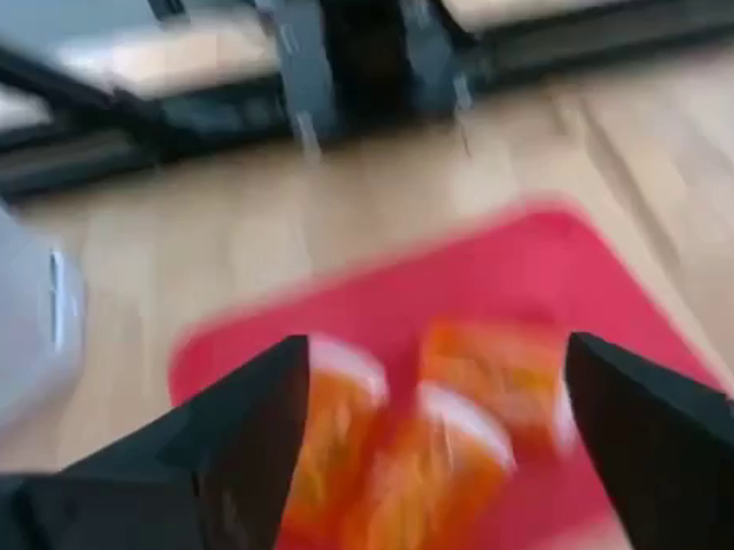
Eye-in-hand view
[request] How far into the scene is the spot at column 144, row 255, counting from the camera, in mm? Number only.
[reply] 329
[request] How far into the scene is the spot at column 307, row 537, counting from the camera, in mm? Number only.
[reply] 211
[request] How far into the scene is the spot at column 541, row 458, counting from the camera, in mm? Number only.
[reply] 224
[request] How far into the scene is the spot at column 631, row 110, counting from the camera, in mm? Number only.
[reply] 344
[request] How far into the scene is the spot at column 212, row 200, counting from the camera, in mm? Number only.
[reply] 348
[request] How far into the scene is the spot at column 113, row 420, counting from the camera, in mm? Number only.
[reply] 269
